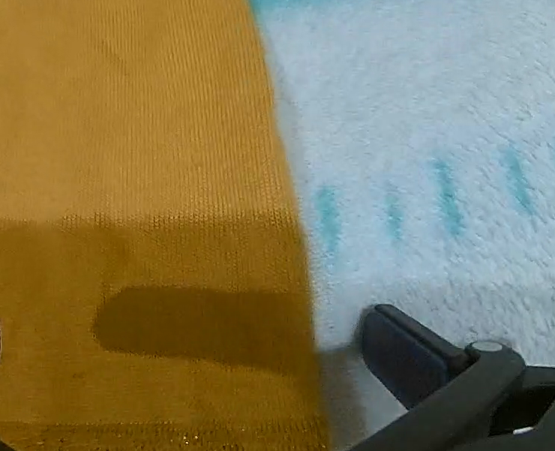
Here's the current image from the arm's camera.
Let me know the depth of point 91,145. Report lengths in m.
about 0.179 m
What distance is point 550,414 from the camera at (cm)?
about 7.1 cm
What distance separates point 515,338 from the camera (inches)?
about 5.3 in
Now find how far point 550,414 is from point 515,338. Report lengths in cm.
about 6.8 cm
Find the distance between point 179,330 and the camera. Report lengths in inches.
about 6.1 in
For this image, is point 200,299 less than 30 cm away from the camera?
yes
